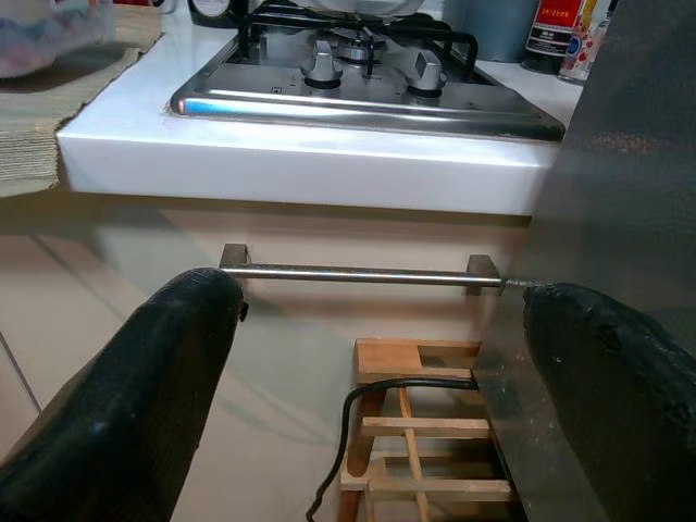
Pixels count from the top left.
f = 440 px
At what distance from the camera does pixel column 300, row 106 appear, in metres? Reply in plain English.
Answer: Measured from the camera, pixel column 300, row 106 is 0.300 metres away.
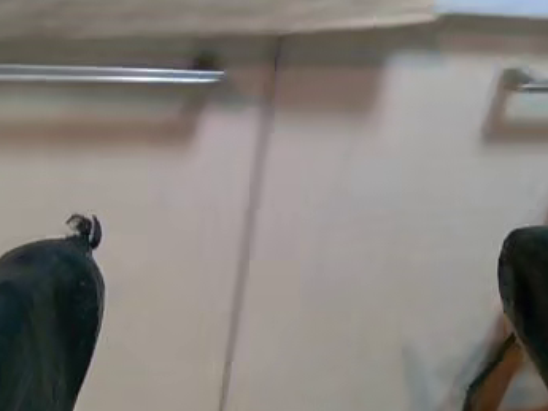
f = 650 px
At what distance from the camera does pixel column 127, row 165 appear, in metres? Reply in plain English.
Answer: Measured from the camera, pixel column 127, row 165 is 0.463 metres away.
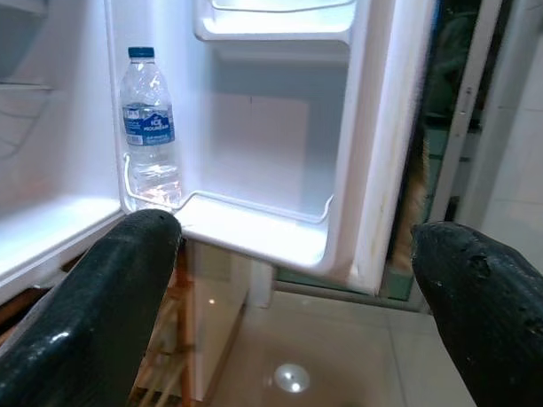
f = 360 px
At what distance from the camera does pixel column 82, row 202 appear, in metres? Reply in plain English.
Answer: Measured from the camera, pixel column 82, row 202 is 0.538 metres away.
